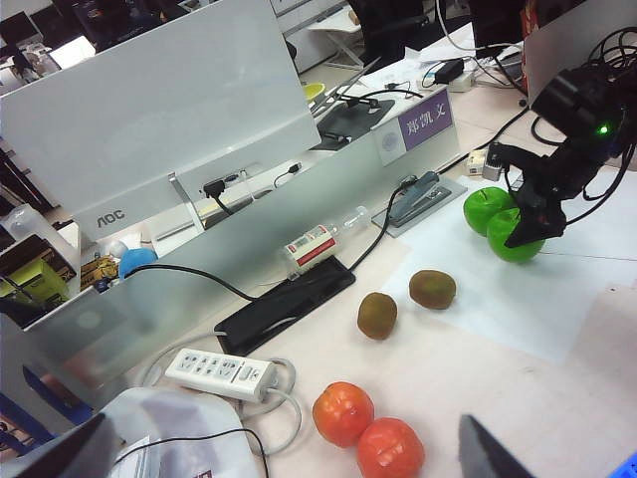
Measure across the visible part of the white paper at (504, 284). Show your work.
Physical size ≈ 30.2 cm
Edge pixels: (411, 247), (585, 317)
Size in the image = √((585 − 411)² + (317 − 247)²) = 188 px
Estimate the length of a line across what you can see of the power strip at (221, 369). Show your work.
Physical size ≈ 6.1 cm
Edge pixels: (217, 394), (224, 355)
Size in the image = √((224 − 217)² + (394 − 355)²) = 40 px
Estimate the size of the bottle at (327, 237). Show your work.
Physical size ≈ 19.4 cm
Edge pixels: (286, 264), (368, 212)
Size in the image = √((368 − 286)² + (264 − 212)²) = 97 px
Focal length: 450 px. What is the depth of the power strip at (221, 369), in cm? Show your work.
Depth = focal length × physical size / size in the image = 450 × 6.1 / 40 = 68.6 cm
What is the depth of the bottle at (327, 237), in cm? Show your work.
Depth = focal length × physical size / size in the image = 450 × 19.4 / 97 = 90.0 cm
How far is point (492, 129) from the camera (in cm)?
103.4
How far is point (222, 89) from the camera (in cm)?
85.4
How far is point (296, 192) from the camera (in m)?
0.846
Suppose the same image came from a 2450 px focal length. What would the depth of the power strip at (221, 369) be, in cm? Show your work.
Depth = focal length × physical size / size in the image = 2450 × 6.1 / 40 = 373.6 cm
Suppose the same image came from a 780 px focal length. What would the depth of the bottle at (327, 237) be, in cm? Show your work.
Depth = focal length × physical size / size in the image = 780 × 19.4 / 97 = 156.0 cm
